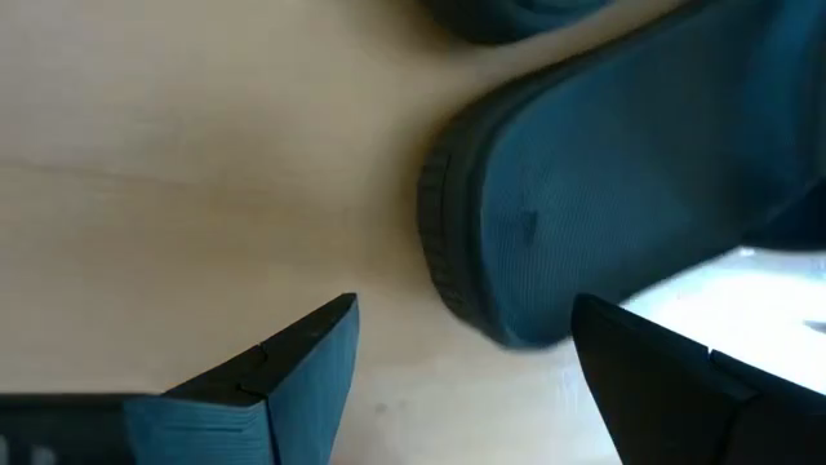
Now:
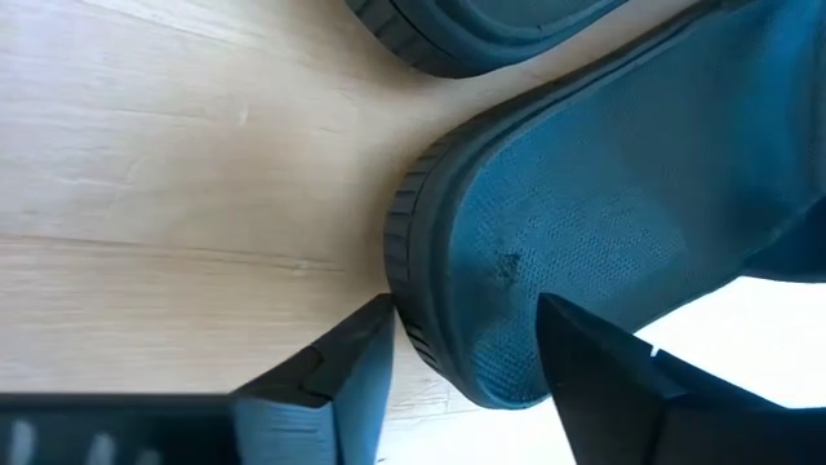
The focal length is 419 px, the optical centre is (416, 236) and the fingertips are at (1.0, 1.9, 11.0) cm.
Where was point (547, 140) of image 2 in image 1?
[563, 112]
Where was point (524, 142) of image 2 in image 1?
[542, 112]
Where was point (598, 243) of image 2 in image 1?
[609, 211]
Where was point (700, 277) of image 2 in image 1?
[701, 247]
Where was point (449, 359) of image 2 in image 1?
[477, 305]
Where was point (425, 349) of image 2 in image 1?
[454, 295]
